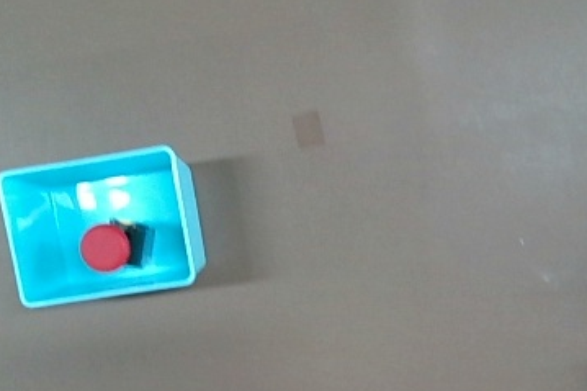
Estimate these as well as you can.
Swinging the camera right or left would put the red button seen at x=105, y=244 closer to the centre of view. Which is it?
left
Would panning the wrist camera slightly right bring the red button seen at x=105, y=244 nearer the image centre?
no
